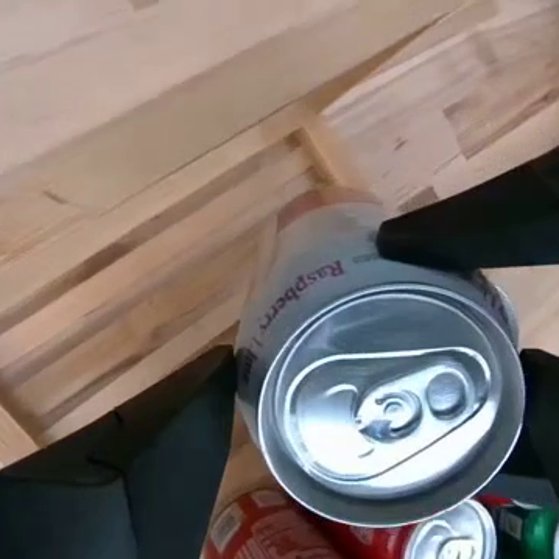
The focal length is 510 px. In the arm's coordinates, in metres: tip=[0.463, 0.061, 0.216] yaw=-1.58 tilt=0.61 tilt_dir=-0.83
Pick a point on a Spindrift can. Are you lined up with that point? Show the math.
Spindrift can: at (383, 376)
Spot straight below the gripper: (391, 365)
Gap right in the image ~ -0.006 m
Gap up in the image ~ -0.001 m
Image right, in the arm's axes = (cos(yaw), sin(yaw)) = (cos(-1.58), sin(-1.58)) = (-0.009, -1.000)
Image up, in the arm's axes = (-sin(yaw), cos(yaw)) = (1.000, -0.009)
Move = gap right * image right + gap up * image up = -0.006 * (-0.009, -1.000) + (-0.001) * (1.000, -0.009) = (-0.001, 0.006) m
New position = tip + move = (0.463, 0.061) + (-0.001, 0.006) = (0.462, 0.067) m
Distance to move = sqrt((-0.001)**2 + 0.006**2) = 0.006 m
Lined up (within 0.02 m)? 0.006 < 0.02, so yes
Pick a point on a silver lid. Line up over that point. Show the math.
Silver lid: at (455, 536)
Spot straight below the gripper: (391, 365)
Gap right in the image ~ 0.092 m
Gap up in the image ~ -0.093 m
Image right, in the arm's axes = (cos(yaw), sin(yaw)) = (cos(-1.58), sin(-1.58)) = (-0.009, -1.000)
Image up, in the arm's axes = (-sin(yaw), cos(yaw)) = (1.000, -0.009)
Move = gap right * image right + gap up * image up = 0.092 * (-0.009, -1.000) + (-0.093) * (1.000, -0.009) = (-0.094, -0.091) m
New position = tip + move = (0.463, 0.061) + (-0.094, -0.091) = (0.369, -0.030) m
Distance to move = sqrt((-0.094)**2 + (-0.091)**2) = 0.131 m
Lined up to begin with (within 0.02 m)? 0.131 >= 0.02, so no
